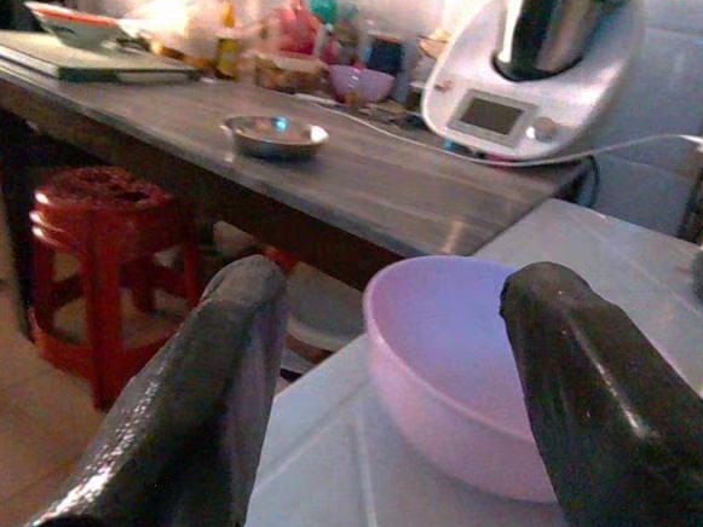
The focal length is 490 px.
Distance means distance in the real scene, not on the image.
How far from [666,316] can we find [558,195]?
0.313m

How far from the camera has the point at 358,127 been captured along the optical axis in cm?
79.4

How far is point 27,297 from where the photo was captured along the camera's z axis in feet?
3.582

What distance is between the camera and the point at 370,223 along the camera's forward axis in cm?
44.3

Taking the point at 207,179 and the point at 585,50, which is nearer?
the point at 207,179

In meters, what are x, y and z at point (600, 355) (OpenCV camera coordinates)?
(0.034, 0.013, 0.066)

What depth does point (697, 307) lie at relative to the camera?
0.411m

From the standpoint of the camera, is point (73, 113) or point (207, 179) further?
point (73, 113)

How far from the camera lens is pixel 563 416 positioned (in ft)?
0.248

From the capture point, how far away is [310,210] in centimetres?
47.4

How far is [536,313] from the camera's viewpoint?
0.277 feet

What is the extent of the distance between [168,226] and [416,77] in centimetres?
58.8

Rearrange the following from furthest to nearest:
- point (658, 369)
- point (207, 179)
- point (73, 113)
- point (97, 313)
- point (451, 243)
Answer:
point (97, 313), point (73, 113), point (207, 179), point (451, 243), point (658, 369)

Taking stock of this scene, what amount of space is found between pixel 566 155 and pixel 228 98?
0.549 metres

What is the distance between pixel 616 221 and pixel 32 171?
3.448 ft

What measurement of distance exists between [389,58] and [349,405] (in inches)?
37.53

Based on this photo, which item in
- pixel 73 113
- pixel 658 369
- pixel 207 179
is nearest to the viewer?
pixel 658 369

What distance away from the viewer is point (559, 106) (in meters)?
0.704

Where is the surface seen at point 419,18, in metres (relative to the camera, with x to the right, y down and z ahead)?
(0.144, -0.518, 1.019)

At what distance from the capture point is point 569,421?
2.91 inches

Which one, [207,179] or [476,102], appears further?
[476,102]

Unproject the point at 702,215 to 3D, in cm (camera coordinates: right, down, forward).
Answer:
(56.3, -7.7, 77.1)

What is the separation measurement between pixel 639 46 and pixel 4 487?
123.5 centimetres
